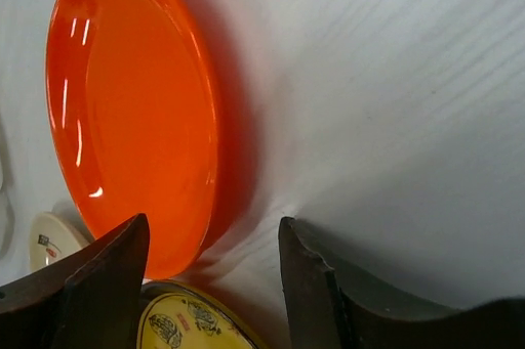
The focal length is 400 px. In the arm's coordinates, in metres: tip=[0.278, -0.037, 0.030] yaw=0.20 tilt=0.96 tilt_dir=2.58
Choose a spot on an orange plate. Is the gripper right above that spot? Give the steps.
Orange plate: pixel (131, 92)
Going straight down, the gripper lands at: (247, 212)
Offset right in the image: about -0.071 m
Offset up in the image: about 0.044 m
Image right, in the arm's axes = (cos(yaw), sin(yaw)) = (cos(0.20), sin(0.20)) = (0.980, 0.199)
Image up, in the arm's axes = (-sin(yaw), cos(yaw)) = (-0.199, 0.980)
Move = offset right * image right + offset up * image up = -0.071 * (0.980, 0.199) + 0.044 * (-0.199, 0.980) = (-0.078, 0.029) m
Target = tip + move = (0.278, -0.037) + (-0.078, 0.029) = (0.200, -0.008) m
Distance to move = sqrt((-0.078)^2 + 0.029^2) = 0.083 m
Lined up (within 0.02 m)? 0.083 >= 0.02, so no
